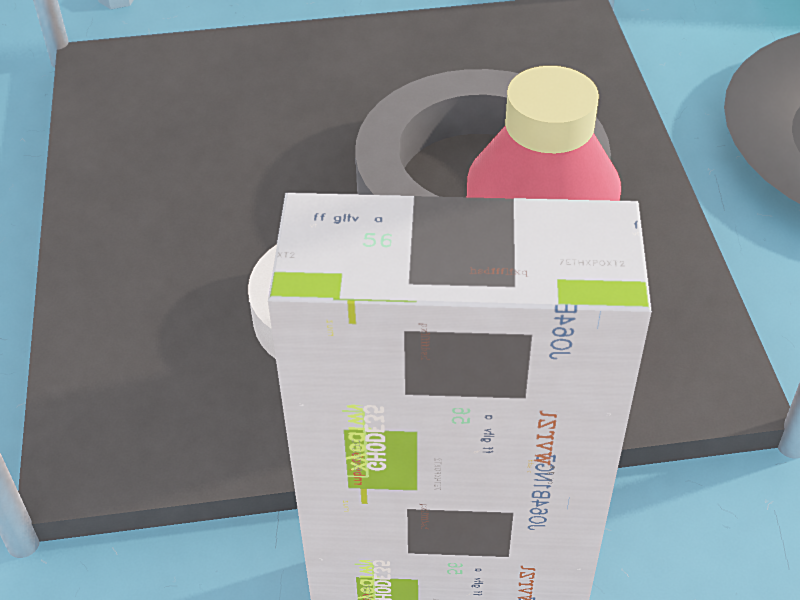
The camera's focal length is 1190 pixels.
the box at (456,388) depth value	0.30m.
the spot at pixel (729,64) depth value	0.64m.
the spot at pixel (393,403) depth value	0.31m.
